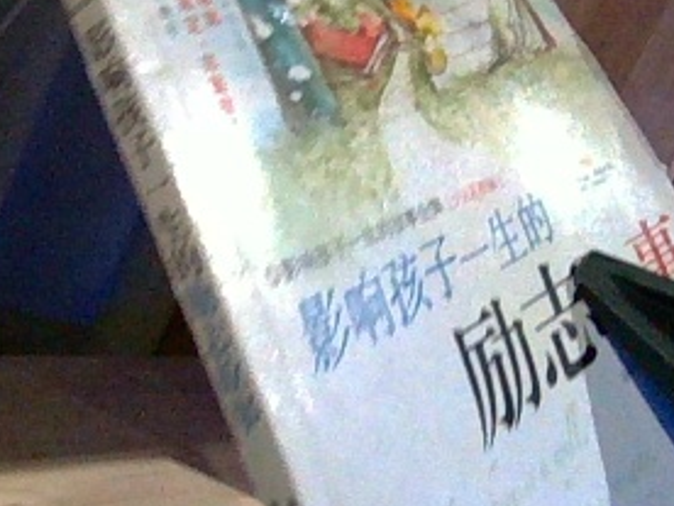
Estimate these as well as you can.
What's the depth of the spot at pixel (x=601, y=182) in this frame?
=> About 250 mm.
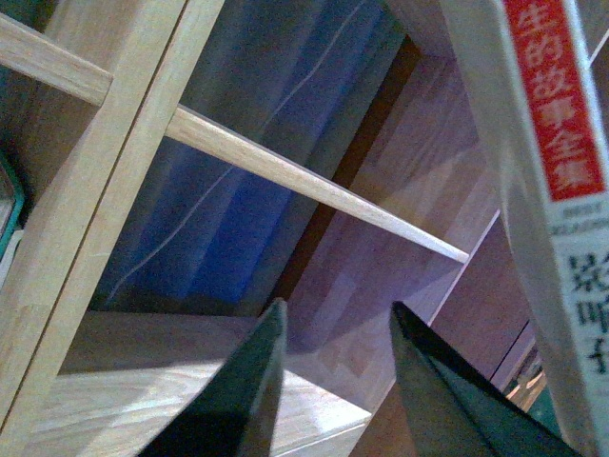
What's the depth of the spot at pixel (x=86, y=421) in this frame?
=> About 400 mm.
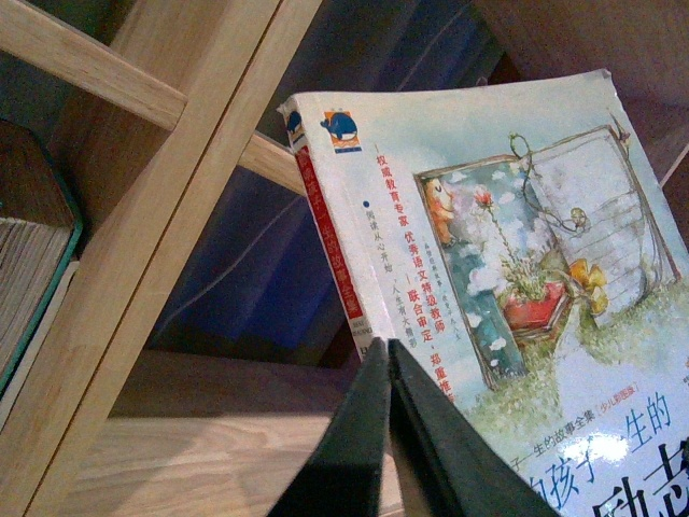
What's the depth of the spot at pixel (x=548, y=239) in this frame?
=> About 153 mm.
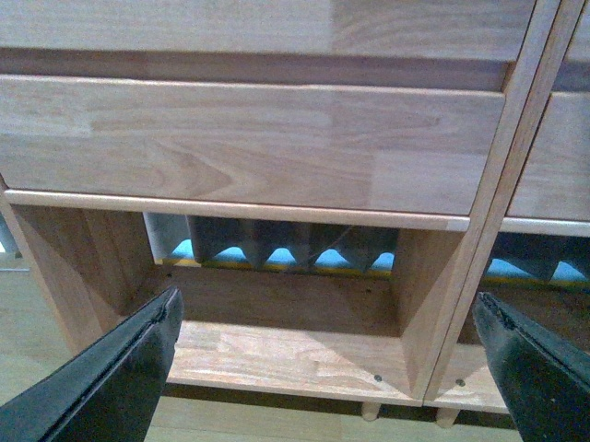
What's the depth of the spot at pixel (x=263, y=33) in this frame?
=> About 329 mm.
